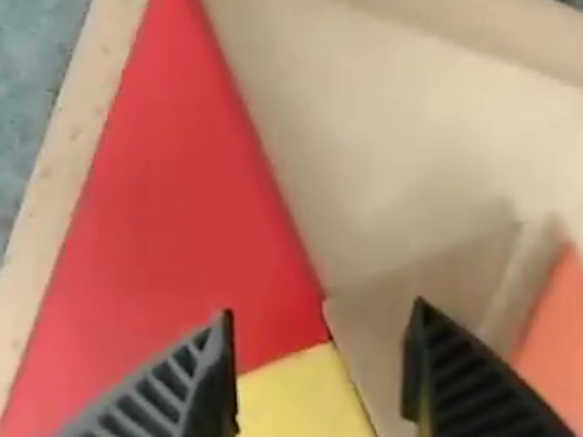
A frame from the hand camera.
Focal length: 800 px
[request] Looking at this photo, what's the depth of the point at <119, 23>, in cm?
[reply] 13.6 cm.
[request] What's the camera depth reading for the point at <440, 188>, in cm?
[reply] 13.2 cm.
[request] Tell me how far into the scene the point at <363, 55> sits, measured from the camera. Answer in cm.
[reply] 13.4 cm.
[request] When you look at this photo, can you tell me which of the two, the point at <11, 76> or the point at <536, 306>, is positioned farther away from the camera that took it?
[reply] The point at <11, 76>.
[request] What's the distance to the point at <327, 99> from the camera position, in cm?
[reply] 13.6 cm.
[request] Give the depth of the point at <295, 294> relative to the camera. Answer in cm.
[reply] 13.1 cm.
